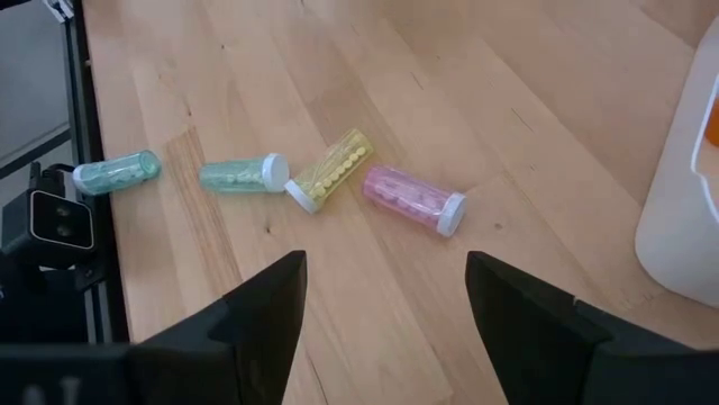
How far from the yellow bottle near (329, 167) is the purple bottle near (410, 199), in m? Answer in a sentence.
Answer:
Taking depth into account, the purple bottle near (410, 199) and the yellow bottle near (329, 167) are 0.064 meters apart.
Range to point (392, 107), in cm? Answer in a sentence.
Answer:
From the viewpoint of this photo, point (392, 107) is 27.2 centimeters away.
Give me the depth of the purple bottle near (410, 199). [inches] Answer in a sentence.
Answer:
In this image, the depth of the purple bottle near (410, 199) is roughly 8.8 inches.
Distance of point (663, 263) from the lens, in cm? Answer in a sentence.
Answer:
The distance from the camera to point (663, 263) is 17.3 centimeters.
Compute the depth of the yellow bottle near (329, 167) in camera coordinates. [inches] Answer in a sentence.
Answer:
Measured from the camera, the yellow bottle near (329, 167) is 9.9 inches away.
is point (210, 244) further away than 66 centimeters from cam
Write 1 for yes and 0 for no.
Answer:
0
